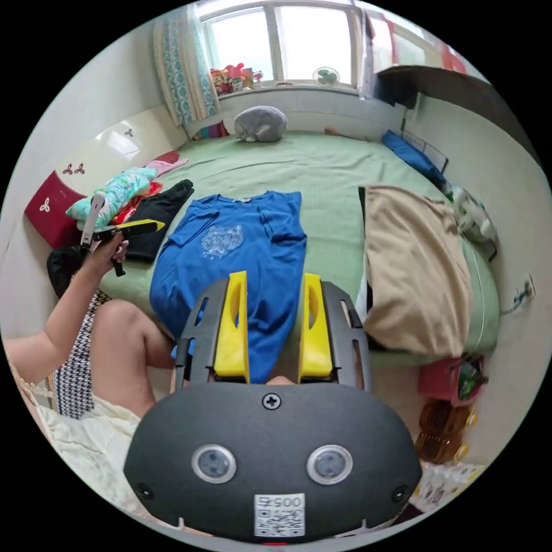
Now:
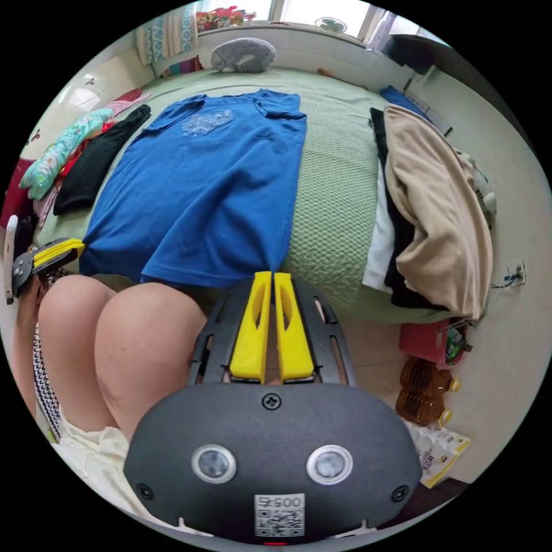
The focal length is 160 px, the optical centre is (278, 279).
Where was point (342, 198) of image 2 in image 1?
[334, 274]
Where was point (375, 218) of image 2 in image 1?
[359, 286]
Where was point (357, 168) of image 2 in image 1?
[349, 245]
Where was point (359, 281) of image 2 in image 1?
hidden
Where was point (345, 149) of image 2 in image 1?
[341, 229]
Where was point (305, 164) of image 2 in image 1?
[309, 250]
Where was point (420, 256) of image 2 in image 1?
[370, 317]
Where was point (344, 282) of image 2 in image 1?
hidden
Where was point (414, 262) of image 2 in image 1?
[367, 321]
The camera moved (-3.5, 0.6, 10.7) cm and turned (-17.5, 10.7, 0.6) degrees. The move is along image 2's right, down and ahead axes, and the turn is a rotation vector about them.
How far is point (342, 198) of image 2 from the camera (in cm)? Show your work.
In image 1: (334, 274)
Lens distortion: too large to triangulate
Depth by eye: about 19.1 cm
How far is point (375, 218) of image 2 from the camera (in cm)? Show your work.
In image 1: (359, 286)
Lens distortion: too large to triangulate
Depth by eye: about 19.1 cm
